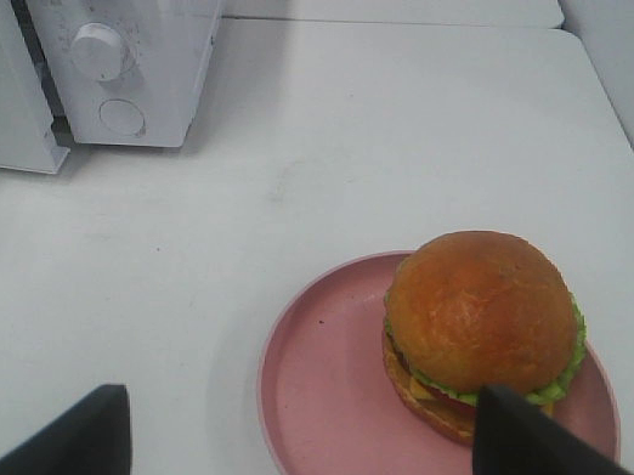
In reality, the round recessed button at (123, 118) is 3.6 centimeters wide.
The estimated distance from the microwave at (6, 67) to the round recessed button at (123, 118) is 8.8 centimeters.
